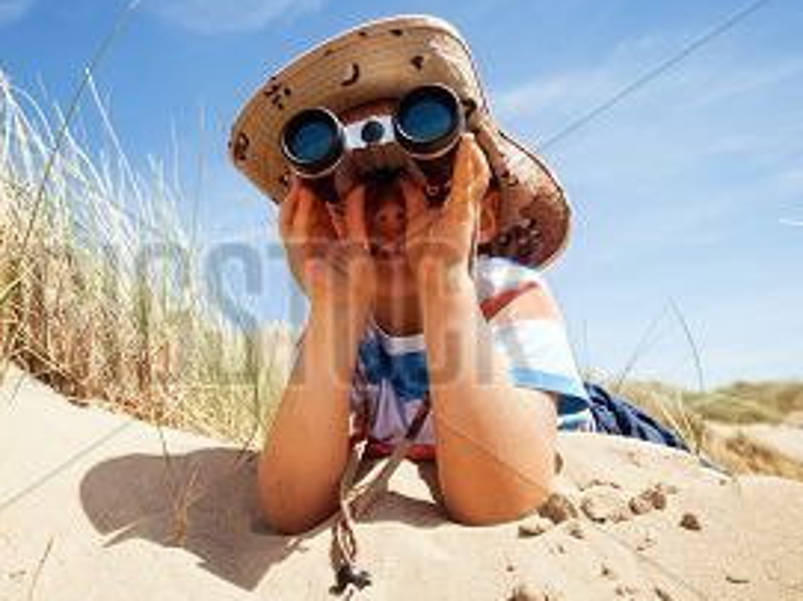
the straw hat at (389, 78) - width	261 millimeters
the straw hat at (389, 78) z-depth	682 millimeters
